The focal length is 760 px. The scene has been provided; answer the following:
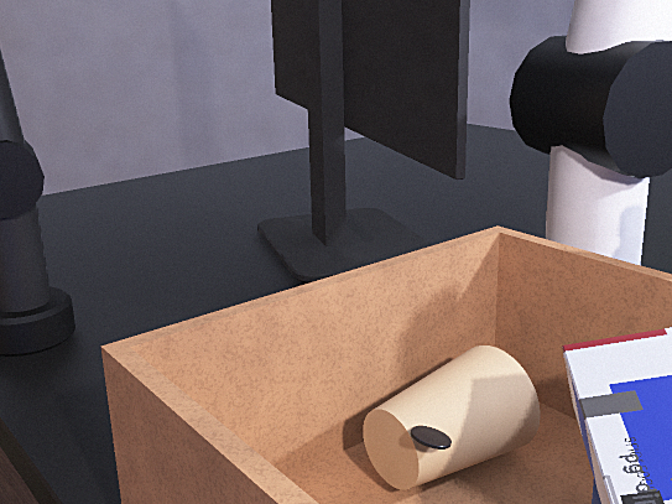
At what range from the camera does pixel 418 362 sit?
51.9 cm

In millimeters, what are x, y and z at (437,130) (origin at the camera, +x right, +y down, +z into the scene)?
(82, -97, 609)

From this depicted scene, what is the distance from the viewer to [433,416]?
0.428 m

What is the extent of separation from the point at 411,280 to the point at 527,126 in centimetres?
18.9

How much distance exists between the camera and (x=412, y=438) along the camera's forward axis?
417mm

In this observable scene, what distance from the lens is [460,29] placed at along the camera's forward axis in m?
0.553

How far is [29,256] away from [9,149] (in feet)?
0.312

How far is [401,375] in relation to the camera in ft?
1.678

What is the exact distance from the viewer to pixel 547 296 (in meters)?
0.518

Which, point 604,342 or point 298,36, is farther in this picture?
point 298,36

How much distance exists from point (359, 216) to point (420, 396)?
1.810ft

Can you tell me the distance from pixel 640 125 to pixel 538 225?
0.418 meters

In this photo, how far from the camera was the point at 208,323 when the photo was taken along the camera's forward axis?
0.405 metres

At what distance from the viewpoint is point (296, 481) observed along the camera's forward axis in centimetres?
46.5

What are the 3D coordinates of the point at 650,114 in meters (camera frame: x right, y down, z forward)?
(0.221, -0.097, 0.537)
